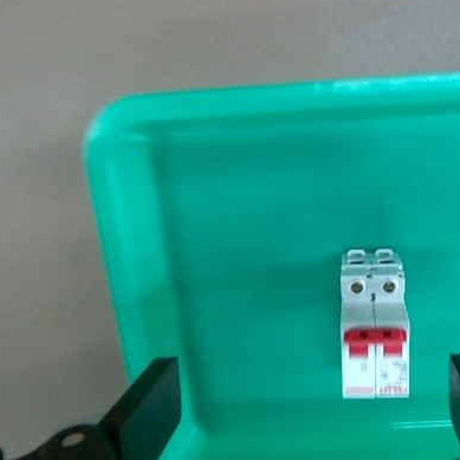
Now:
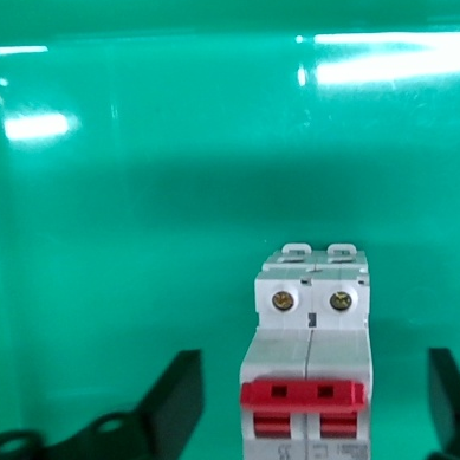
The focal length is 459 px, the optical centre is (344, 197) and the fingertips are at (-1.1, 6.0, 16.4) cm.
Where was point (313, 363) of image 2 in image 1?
[378, 320]
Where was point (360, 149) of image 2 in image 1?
[392, 191]
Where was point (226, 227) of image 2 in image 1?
[311, 240]
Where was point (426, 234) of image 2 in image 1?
[435, 241]
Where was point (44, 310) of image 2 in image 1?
[198, 292]
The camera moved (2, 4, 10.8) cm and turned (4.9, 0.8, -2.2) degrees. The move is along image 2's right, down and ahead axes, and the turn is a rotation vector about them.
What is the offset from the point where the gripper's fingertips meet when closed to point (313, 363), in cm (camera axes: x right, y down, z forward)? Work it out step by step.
Same point in image 1: (378, 320)
Lens distortion: small
Without the rotation = (378, 320) rotated by (-4.9, -0.8, 2.2) degrees = (367, 364)
Parallax in x = 367 - 313 = 54 px
Pixels from centre = 367 - 344 = 23 px
Depth = (focal length * move right - pixels from centre * move ahead) / parallax = (459 * 2 - 23 * 10.8) / 54 = (918 - 248.4) / 54 = 669.6 / 54 = 12.4 cm
Right of the camera = (x - centre x) * depth / focal length = (313 - 344) * 12.4 / 459 = -0.8 cm
Down from the camera = (y - centre y) * depth / focal length = (363 - 197) * 12.4 / 459 = 4.5 cm
Offset = (right, down, depth) - fingertips = (-0.8, 4.5, 12.4) - (-1.1, 6.0, 16.4) = (0.3, -1.5, -4.0) cm
If I closed now, would that point be between the fingertips? no
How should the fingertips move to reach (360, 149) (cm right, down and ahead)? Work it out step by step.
Same point in image 1: (392, 191)
Lens distortion: small
Without the rotation = (392, 191) rotated by (-4.9, -0.8, 2.2) degrees = (385, 232)
Parallax in y = 232 - 149 = 83 px
Pixels from centre = 232 - 197 = 35 px
Depth = (focal length * move down - pixels from centre * move ahead) / parallax = (459 * 4 - 35 * 10.8) / 83 = (1836 - 378) / 83 = 1458 / 83 = 17.6 cm
Right of the camera = (x - centre x) * depth / focal length = (360 - 344) * 17.6 / 459 = 0.6 cm
Down from the camera = (y - centre y) * depth / focal length = (149 - 197) * 17.6 / 459 = -1.8 cm
Offset = (right, down, depth) - fingertips = (0.6, -1.8, 17.6) - (-1.1, 6.0, 16.4) = (1.7, -7.8, 1.2) cm
If I closed now, would that point be between the fingertips? no
